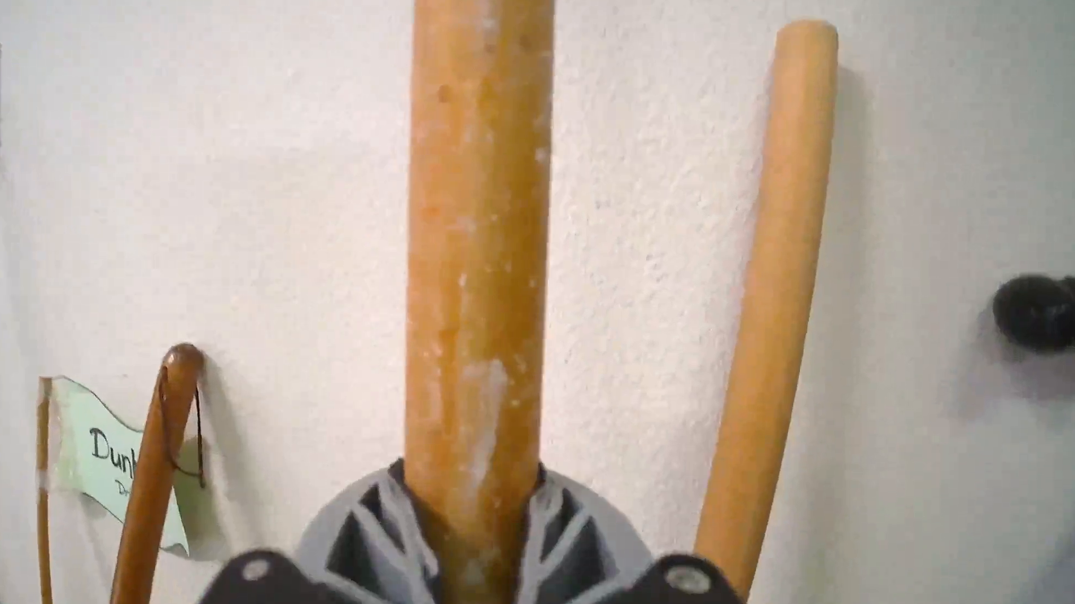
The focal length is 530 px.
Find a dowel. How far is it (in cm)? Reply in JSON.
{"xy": [777, 281], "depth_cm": 23.0}
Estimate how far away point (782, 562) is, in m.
0.30
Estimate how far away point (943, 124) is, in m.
0.23
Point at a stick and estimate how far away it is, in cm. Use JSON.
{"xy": [482, 164], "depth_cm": 8.4}
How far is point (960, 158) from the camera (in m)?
0.23
